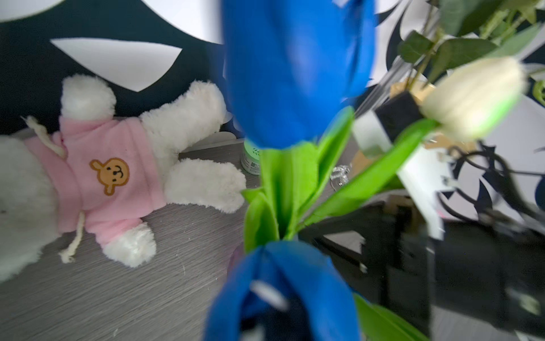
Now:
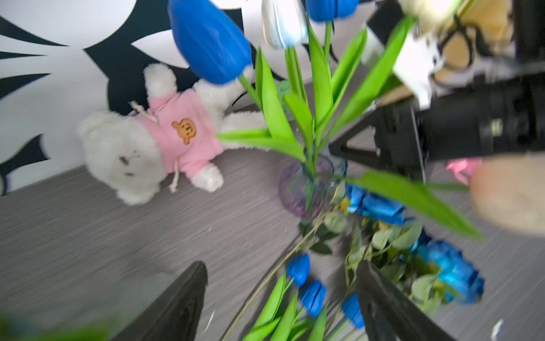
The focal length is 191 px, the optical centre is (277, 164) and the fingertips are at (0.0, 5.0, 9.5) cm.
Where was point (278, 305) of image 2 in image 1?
out of view
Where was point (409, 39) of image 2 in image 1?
[422, 145]
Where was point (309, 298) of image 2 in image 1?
out of view
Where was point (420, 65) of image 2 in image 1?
[429, 179]
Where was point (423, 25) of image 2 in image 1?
[439, 134]
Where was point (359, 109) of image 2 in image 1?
[349, 206]
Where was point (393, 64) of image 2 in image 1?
[399, 167]
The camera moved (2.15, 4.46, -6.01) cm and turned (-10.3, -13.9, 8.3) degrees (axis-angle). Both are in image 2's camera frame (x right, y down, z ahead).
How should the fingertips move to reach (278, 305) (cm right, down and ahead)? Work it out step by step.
Same point in image 1: out of view, so can't triangulate
Depth by eye ≈ 28.7 cm
Right of the camera ≈ 0.2 cm
Down from the camera ≈ 19.9 cm
From the fingertips = (right, down, depth) − fingertips = (0.2, 19.9, 28.7) − (0.0, 5.0, 9.5) = (0.2, 14.9, 19.2) cm
Is that point where the fingertips would close? no
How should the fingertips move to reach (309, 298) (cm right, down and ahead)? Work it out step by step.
Same point in image 1: out of view, so can't triangulate
Depth by eye ≈ 28.0 cm
Right of the camera ≈ 4.7 cm
Down from the camera ≈ 18.5 cm
From the fingertips = (right, down, depth) − fingertips = (4.7, 18.5, 28.0) − (0.0, 5.0, 9.5) = (4.7, 13.5, 18.5) cm
Is that point where the fingertips would close? no
